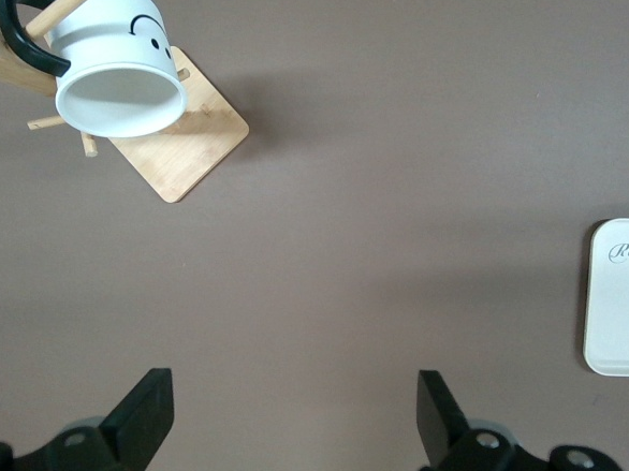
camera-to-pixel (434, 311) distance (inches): 23
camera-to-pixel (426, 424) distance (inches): 5
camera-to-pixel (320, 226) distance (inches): 23
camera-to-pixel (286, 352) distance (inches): 24
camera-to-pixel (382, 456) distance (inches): 24
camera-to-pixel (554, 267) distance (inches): 22
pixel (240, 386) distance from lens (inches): 25
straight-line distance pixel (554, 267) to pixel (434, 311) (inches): 7
